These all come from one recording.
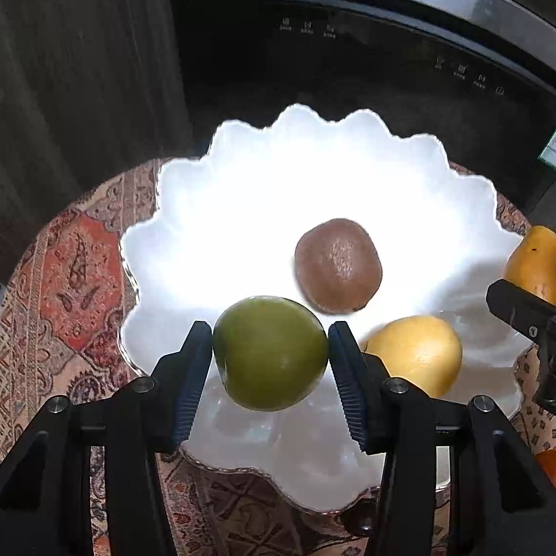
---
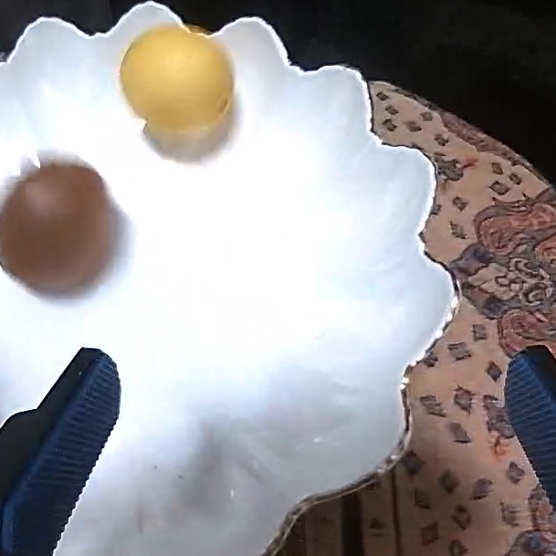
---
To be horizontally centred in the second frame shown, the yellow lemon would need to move right.
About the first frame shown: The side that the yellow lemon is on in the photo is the right.
